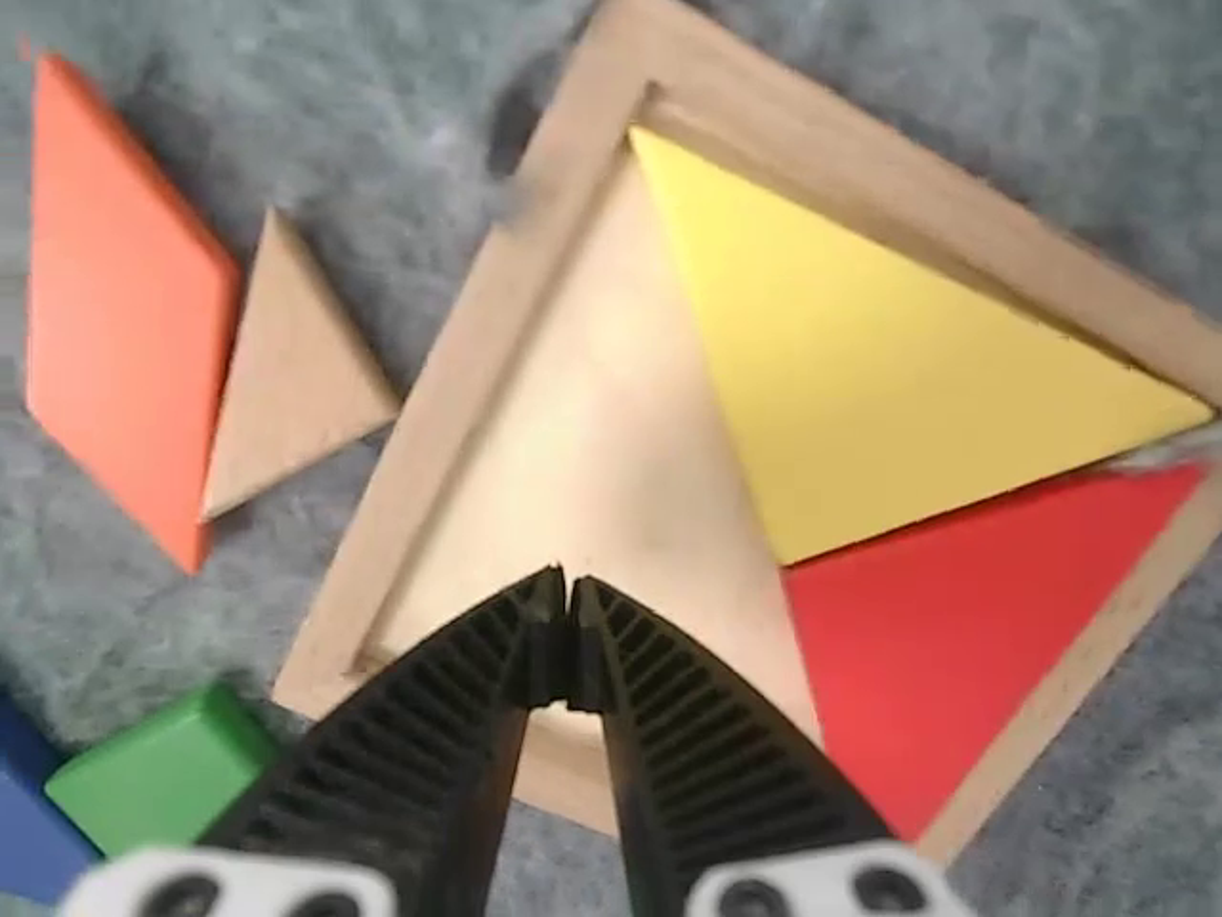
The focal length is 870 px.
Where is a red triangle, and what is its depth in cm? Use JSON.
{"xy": [955, 639], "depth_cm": 14.7}
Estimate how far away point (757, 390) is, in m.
0.133
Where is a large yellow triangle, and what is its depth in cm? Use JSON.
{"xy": [862, 375], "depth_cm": 13.2}
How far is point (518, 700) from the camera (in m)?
0.108
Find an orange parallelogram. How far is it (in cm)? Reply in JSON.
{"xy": [121, 306], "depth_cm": 12.6}
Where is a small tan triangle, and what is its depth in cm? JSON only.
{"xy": [287, 375], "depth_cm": 13.1}
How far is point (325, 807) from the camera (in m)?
0.082
